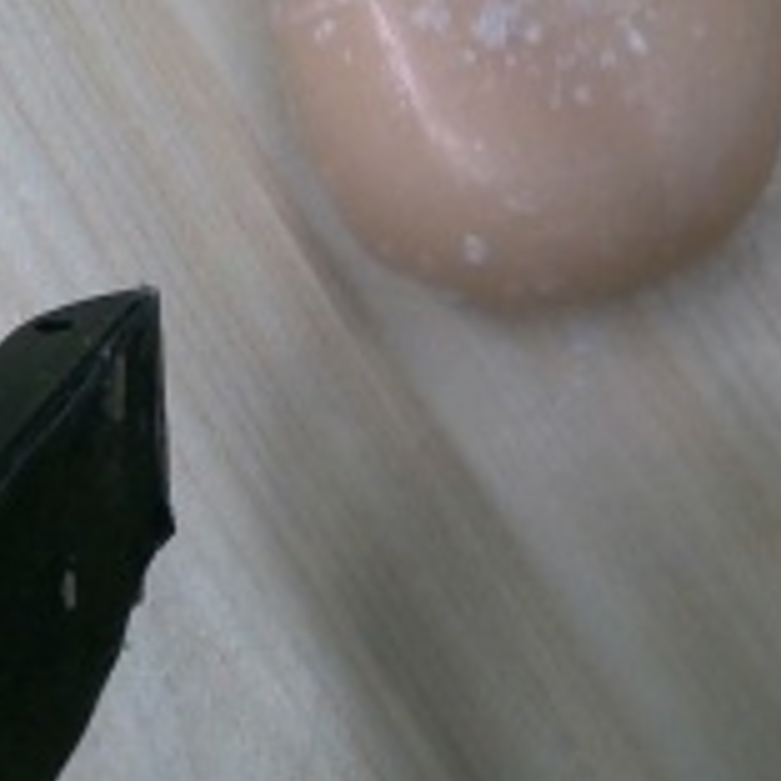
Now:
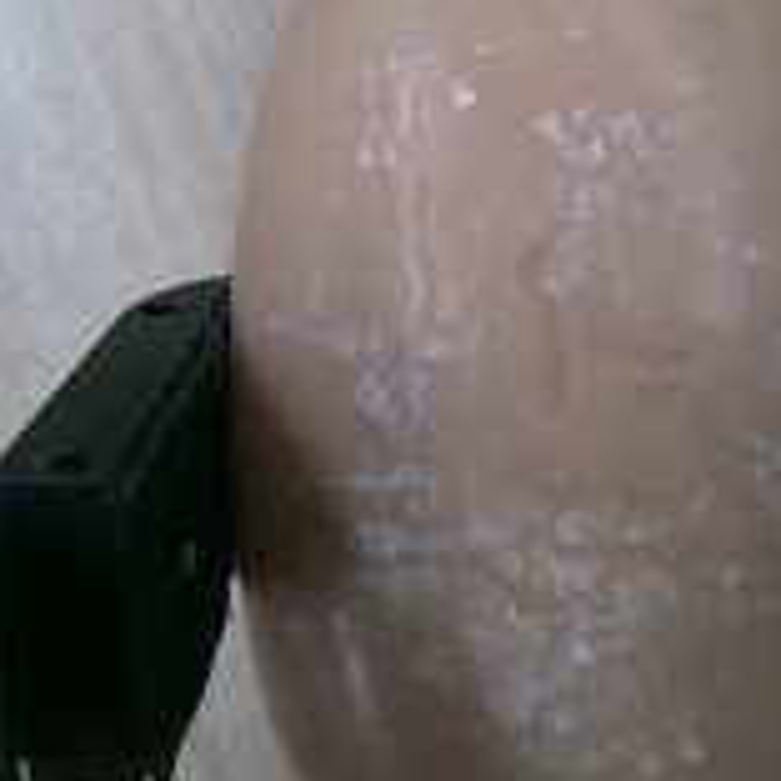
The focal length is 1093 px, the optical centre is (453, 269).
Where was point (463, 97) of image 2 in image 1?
out of view
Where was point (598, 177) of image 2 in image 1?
out of view
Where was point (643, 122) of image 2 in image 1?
out of view
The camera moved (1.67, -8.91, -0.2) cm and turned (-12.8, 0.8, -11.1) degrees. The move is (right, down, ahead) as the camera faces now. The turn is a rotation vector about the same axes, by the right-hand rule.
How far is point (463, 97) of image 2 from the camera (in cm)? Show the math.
Match in image 1: out of view, so can't triangulate
Depth ≈ 7.1 cm
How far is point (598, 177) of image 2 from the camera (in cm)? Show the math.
Match in image 1: out of view, so can't triangulate
Depth ≈ 6.9 cm
